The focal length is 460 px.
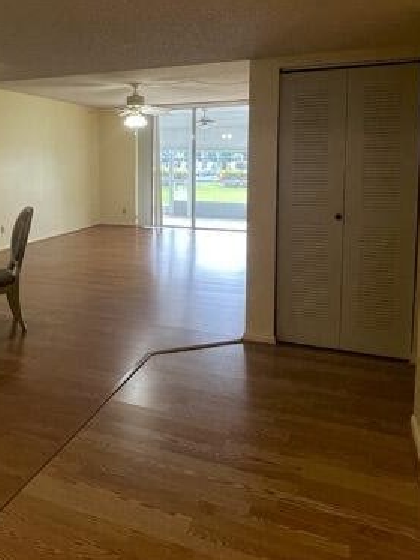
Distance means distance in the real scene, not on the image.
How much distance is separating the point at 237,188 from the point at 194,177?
854 mm

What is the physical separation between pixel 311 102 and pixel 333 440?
217cm

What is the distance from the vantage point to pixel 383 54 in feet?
10.0

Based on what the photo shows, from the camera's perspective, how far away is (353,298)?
3.57m

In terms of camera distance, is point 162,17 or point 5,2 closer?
point 5,2

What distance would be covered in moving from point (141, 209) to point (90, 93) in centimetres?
275

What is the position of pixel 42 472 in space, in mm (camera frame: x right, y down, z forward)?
(-786, 856, 2181)

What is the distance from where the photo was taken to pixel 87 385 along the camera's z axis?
9.83ft

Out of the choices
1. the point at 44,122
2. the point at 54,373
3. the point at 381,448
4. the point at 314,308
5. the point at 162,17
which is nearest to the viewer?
the point at 162,17

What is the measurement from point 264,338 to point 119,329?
3.92ft

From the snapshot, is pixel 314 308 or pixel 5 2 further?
pixel 314 308

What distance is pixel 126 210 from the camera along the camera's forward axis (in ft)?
29.2

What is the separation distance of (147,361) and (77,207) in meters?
5.70

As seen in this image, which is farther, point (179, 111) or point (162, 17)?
point (179, 111)

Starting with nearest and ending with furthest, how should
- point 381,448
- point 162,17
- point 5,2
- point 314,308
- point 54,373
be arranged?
point 5,2
point 162,17
point 381,448
point 54,373
point 314,308

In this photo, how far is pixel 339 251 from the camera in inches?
138

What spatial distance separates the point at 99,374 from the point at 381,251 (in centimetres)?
210

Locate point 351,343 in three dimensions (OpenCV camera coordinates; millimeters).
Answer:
(983, 404, 3668)

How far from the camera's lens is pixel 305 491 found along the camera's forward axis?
224 cm

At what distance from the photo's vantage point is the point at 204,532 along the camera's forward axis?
1.96 metres

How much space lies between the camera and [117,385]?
3023mm

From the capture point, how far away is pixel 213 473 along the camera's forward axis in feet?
7.51

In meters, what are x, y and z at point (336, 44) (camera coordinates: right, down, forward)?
(0.80, -1.54, 2.91)
